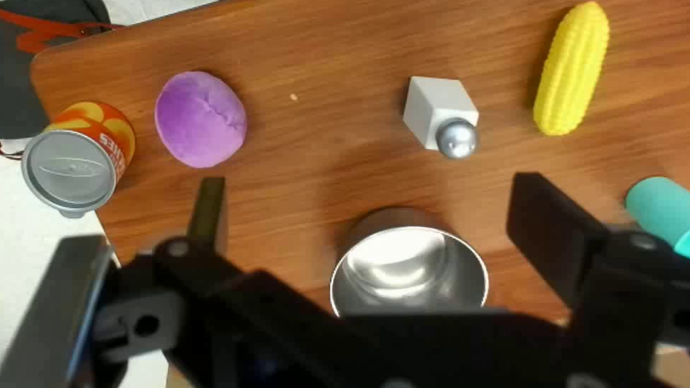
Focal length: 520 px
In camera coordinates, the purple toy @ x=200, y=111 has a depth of 33.9 centimeters.
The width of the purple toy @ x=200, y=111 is 5.8 centimeters.
